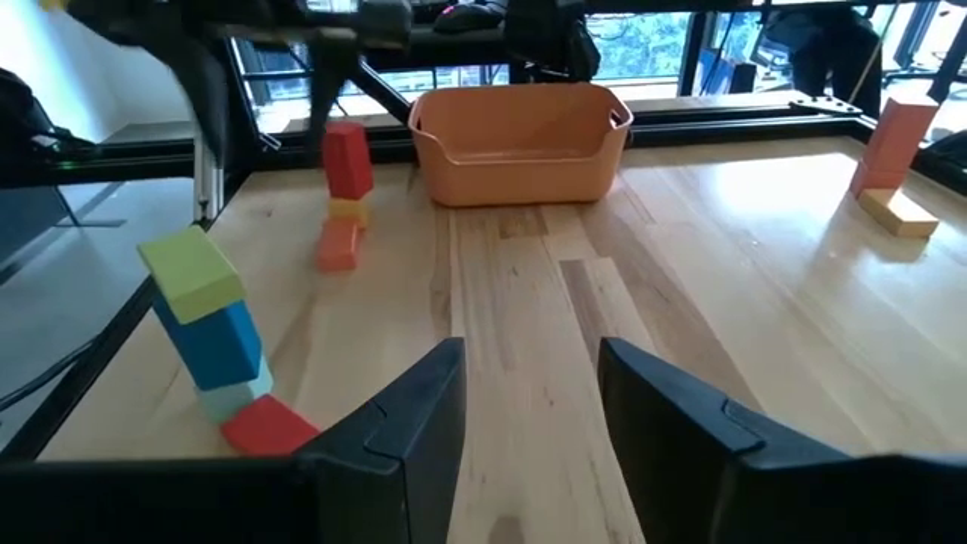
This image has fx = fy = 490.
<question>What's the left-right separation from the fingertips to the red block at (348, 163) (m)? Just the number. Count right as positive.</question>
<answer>-0.135</answer>
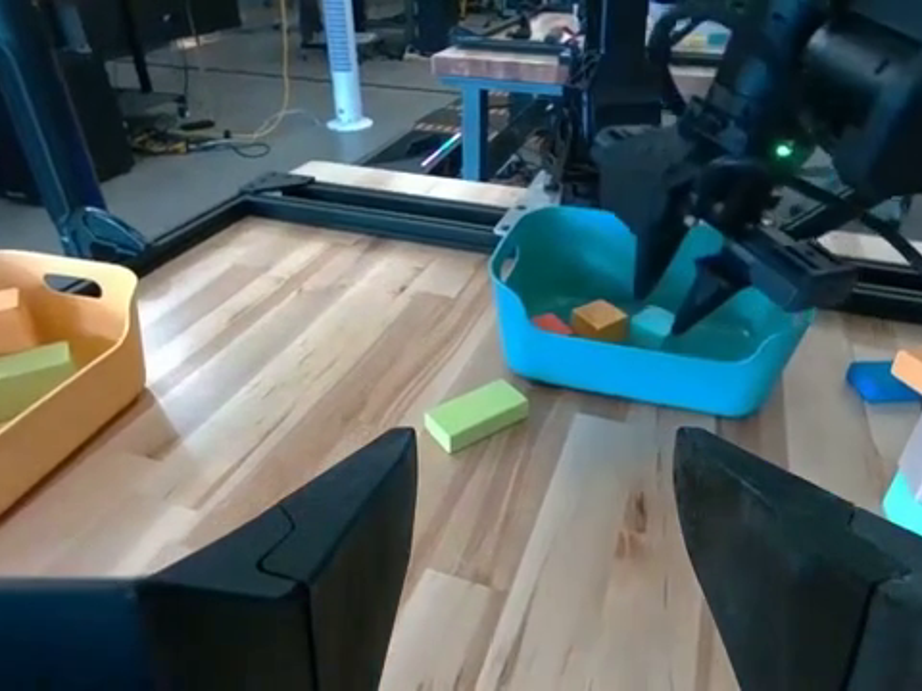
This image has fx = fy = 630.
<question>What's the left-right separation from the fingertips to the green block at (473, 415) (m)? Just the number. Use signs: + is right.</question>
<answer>-0.025</answer>
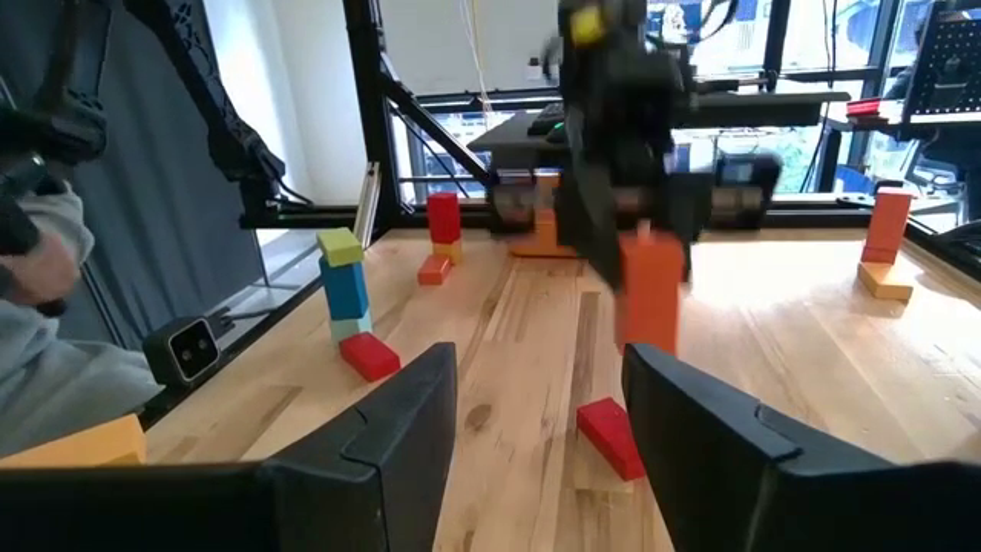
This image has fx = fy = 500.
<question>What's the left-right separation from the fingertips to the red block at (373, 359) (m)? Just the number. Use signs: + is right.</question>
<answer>-0.120</answer>
